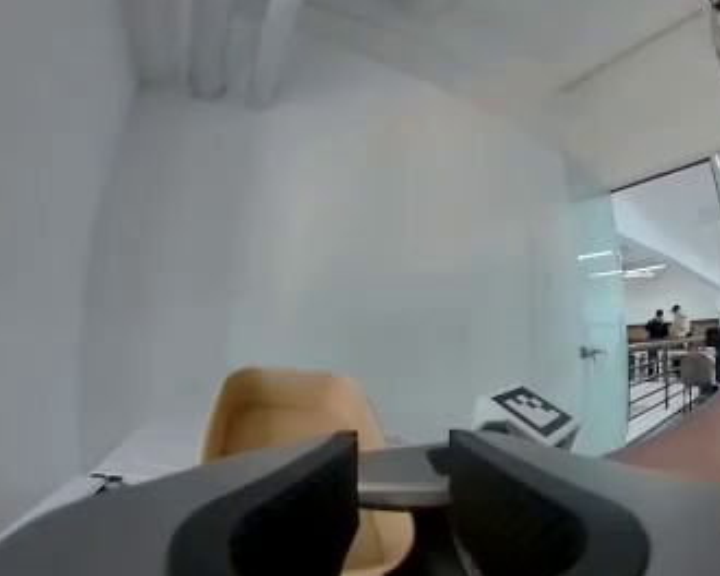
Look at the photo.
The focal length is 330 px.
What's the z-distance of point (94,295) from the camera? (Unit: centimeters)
approx. 100.0 cm
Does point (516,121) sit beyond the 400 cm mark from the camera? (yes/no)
no
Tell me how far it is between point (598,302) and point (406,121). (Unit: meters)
approx. 1.688 m
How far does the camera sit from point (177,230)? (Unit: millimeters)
approx. 1123 mm
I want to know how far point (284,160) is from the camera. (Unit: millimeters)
approx. 1286 mm
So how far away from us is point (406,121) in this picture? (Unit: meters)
approx. 1.522 m
